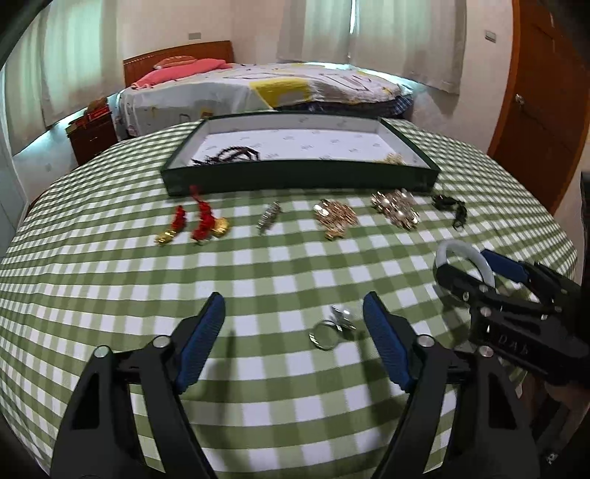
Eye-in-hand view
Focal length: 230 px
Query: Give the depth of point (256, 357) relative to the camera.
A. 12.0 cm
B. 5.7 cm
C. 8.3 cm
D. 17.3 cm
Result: A.
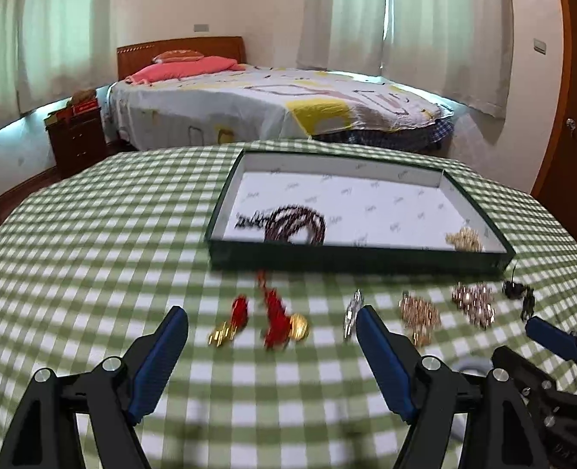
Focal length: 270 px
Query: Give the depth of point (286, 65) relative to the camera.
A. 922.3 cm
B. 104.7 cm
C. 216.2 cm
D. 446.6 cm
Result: C.
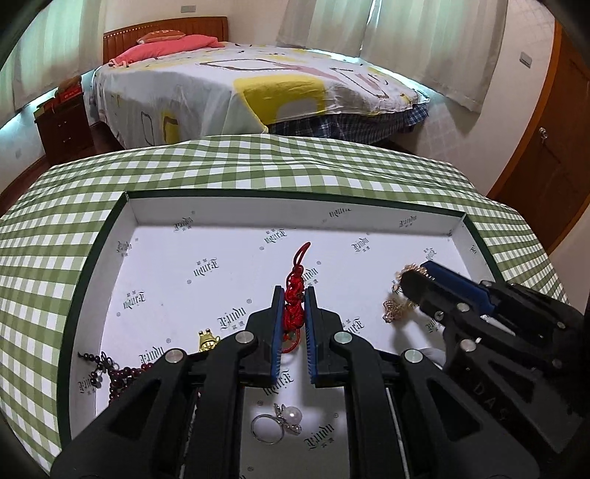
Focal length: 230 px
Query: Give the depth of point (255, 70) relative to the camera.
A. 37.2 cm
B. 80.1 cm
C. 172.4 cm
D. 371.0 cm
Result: A.
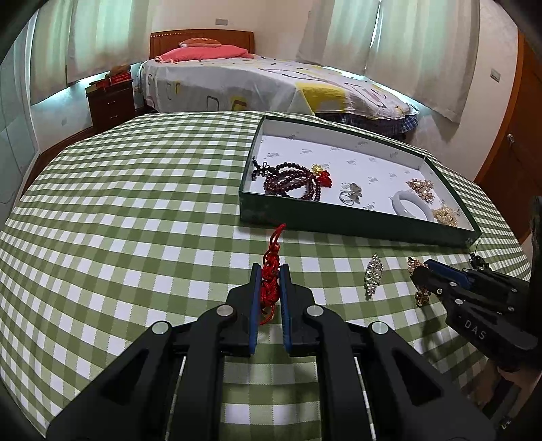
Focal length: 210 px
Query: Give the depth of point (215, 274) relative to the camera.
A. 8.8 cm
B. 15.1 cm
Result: B.
